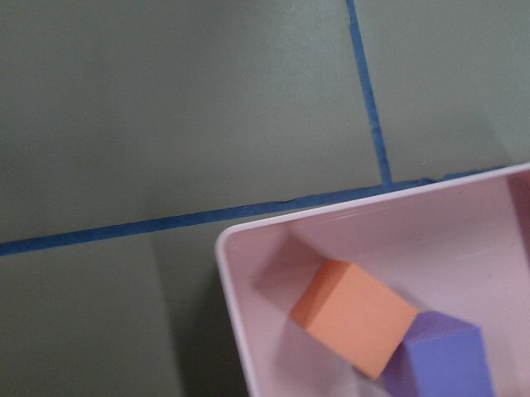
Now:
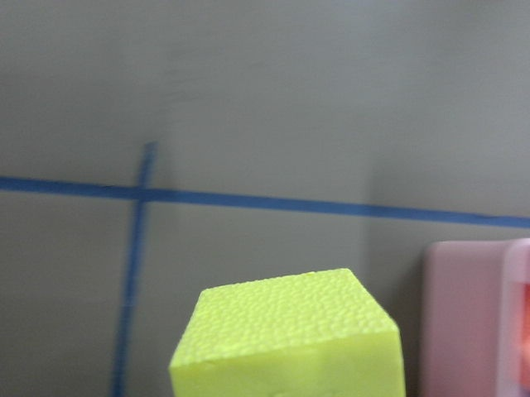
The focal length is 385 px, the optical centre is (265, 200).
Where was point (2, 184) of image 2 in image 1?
out of view
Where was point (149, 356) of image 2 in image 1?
out of view
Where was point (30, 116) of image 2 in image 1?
out of view
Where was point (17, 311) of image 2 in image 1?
out of view
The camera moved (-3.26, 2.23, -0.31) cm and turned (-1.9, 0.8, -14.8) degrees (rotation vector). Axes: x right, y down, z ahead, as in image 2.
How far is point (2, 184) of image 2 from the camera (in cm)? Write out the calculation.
Same point in image 1: out of view, so can't triangulate
Depth by eye ~ 29.9 cm
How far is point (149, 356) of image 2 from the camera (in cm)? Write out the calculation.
Same point in image 1: out of view, so can't triangulate
Depth by eye ~ 31.6 cm
